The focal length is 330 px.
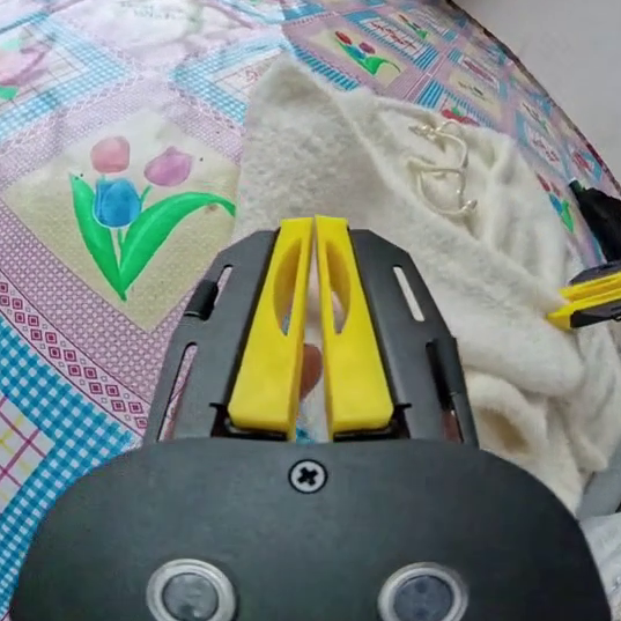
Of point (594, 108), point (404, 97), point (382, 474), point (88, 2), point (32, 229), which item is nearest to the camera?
point (382, 474)

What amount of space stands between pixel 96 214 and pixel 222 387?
0.670 ft

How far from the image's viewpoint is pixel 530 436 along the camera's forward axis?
214 millimetres

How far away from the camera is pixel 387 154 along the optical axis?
328 millimetres

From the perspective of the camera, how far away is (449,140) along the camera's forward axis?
0.39 meters

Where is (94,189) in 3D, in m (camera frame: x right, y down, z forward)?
(-0.168, -0.083, 0.205)

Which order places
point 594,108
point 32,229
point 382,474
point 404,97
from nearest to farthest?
1. point 382,474
2. point 32,229
3. point 404,97
4. point 594,108

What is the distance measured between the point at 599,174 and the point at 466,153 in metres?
1.06

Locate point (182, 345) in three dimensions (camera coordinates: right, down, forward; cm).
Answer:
(-3.2, 1.0, 8.0)

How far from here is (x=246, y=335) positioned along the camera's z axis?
0.08 m

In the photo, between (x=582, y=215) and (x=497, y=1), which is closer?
(x=582, y=215)

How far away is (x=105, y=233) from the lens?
200mm

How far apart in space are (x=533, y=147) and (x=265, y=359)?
0.88 metres

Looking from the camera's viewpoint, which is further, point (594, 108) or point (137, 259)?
point (594, 108)

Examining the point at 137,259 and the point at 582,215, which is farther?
the point at 582,215

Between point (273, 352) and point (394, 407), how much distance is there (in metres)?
0.03

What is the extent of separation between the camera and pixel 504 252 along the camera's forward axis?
12.49 inches

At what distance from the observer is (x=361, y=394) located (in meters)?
0.07

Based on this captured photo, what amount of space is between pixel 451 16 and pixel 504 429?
5.938 feet

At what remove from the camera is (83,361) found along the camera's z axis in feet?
0.57

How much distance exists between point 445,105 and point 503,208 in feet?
1.00

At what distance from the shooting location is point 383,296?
90 millimetres

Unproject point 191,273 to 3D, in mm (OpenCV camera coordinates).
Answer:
(-83, -23, 218)
